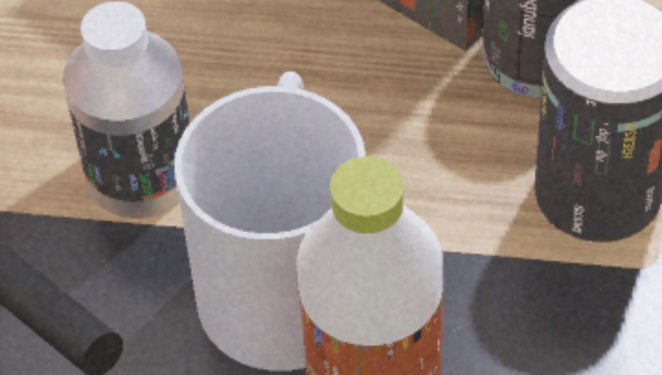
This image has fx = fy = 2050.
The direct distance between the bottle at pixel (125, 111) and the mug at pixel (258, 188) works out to 3.1 in.
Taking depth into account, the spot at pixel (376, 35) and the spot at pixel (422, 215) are 4.8 in apart.
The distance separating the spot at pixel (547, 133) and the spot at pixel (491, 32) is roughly 3.8 in.
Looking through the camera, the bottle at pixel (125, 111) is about 38.8 in away.
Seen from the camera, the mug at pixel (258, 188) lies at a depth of 39.9 in.
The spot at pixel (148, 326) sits 39.9 in from the camera.
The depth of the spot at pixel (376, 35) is 44.0 in.
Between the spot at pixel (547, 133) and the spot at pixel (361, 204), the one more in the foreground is the spot at pixel (361, 204).
